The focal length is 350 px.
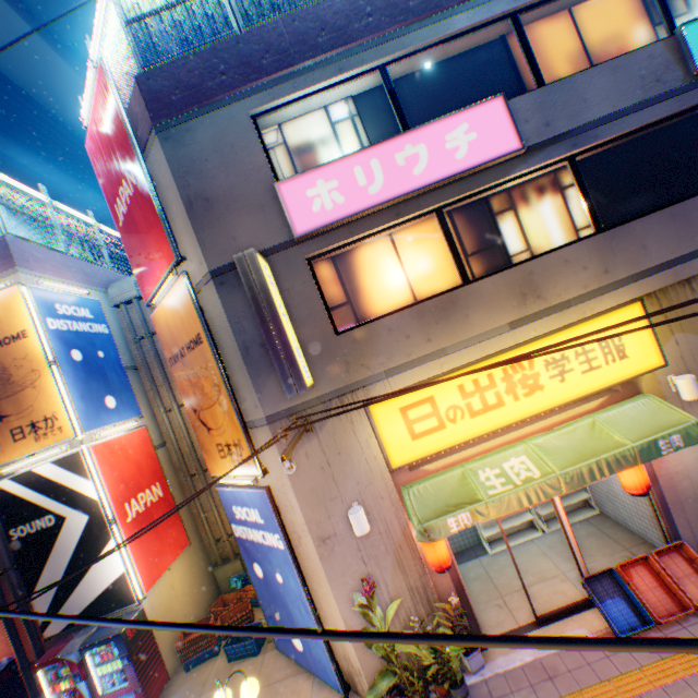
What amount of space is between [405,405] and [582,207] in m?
5.16

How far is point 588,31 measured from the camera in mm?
7270

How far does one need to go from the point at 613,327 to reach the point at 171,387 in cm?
1309

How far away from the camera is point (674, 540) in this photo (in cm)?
681

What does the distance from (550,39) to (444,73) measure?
90.0 inches

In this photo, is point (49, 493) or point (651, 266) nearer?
point (651, 266)

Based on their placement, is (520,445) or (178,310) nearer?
(520,445)

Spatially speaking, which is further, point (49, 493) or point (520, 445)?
point (49, 493)

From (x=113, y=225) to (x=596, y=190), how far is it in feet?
116

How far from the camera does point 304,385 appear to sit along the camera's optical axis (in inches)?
227

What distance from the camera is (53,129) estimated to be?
21.5 m

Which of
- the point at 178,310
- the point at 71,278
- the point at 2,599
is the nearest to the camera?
the point at 178,310

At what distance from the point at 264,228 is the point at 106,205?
3007cm

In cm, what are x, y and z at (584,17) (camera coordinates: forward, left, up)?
(727, -490, 690)

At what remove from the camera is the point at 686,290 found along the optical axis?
6855mm

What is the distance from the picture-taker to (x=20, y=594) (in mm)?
9039

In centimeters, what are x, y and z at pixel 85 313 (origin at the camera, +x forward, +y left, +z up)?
(1123, 848, 114)

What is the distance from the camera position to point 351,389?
6645 mm

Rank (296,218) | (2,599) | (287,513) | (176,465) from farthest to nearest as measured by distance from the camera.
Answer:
(176,465) > (2,599) > (287,513) > (296,218)

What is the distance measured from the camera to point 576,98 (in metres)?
6.64

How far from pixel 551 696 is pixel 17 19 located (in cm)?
2719

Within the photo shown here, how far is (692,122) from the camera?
7.26m

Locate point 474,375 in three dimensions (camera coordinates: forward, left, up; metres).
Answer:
(6.74, -2.43, -0.52)
